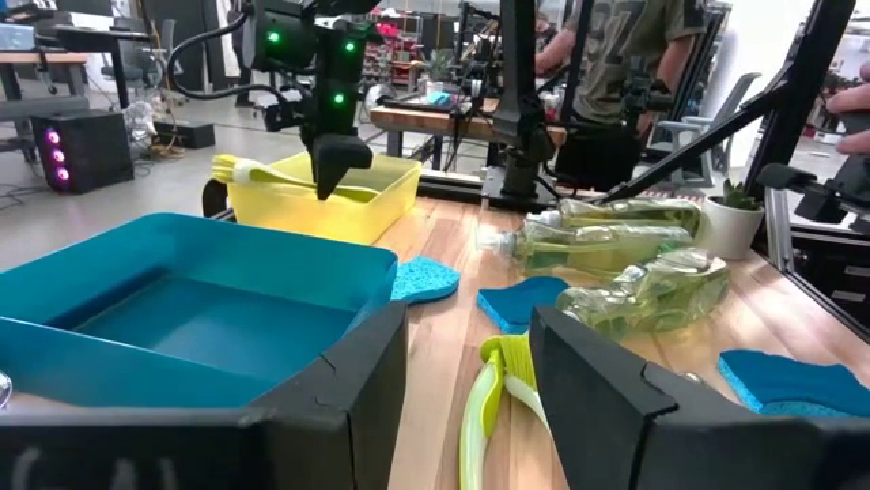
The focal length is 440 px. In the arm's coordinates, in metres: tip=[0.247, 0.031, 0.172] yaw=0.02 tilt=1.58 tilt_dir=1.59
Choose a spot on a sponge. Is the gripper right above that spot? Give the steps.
Sponge: at (427, 279)
Going straight down, the gripper lands: below the picture
Gap right in the picture ≈ -0.011 m
Gap up in the picture ≈ 0.323 m
Picture right, in the arm's axes = (cos(yaw), sin(yaw)) = (cos(0.02), sin(0.02)) = (1.000, 0.020)
Picture up, in the arm's axes = (-sin(yaw), cos(yaw)) = (-0.020, 1.000)
Move = gap right × picture right + gap up × picture up = -0.011 × (1.000, 0.020) + 0.323 × (-0.020, 1.000) = (-0.017, 0.323) m
New position = tip + move = (0.247, 0.031) + (-0.017, 0.323) = (0.230, 0.354) m
Length of the move = √((-0.017)² + 0.323²) = 0.323 m
Lined up (within 0.02 m)? 0.323 ≥ 0.02, so no
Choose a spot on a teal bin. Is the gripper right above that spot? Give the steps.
Teal bin: at (182, 311)
Going straight down, the gripper lands: below the picture
Gap right in the picture ≈ -0.231 m
Gap up in the picture ≈ 0.259 m
Picture right, in the arm's axes = (cos(yaw), sin(yaw)) = (cos(0.02), sin(0.02)) = (1.000, 0.020)
Picture up, in the arm's axes = (-sin(yaw), cos(yaw)) = (-0.020, 1.000)
Move = gap right × picture right + gap up × picture up = -0.231 × (1.000, 0.020) + 0.259 × (-0.020, 1.000) = (-0.236, 0.254) m
New position = tip + move = (0.247, 0.031) + (-0.236, 0.254) = (0.011, 0.285) m
Length of the move = √((-0.236)² + 0.254²) = 0.347 m
Lined up (within 0.02 m)? 0.347 ≥ 0.02, so no
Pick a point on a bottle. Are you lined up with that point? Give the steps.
Bottle: at (669, 290)
Going straight down, the gripper lands: below the picture
Gap right in the picture ≈ 0.214 m
Gap up in the picture ≈ 0.275 m
Picture right, in the arm's axes = (cos(yaw), sin(yaw)) = (cos(0.02), sin(0.02)) = (1.000, 0.020)
Picture up, in the arm's axes = (-sin(yaw), cos(yaw)) = (-0.020, 1.000)
Move = gap right × picture right + gap up × picture up = 0.214 × (1.000, 0.020) + 0.275 × (-0.020, 1.000) = (0.208, 0.279) m
New position = tip + move = (0.247, 0.031) + (0.208, 0.279) = (0.455, 0.310) m
Length of the move = √(0.208² + 0.279²) = 0.348 m
Lined up (within 0.02 m)? 0.348 ≥ 0.02, so no
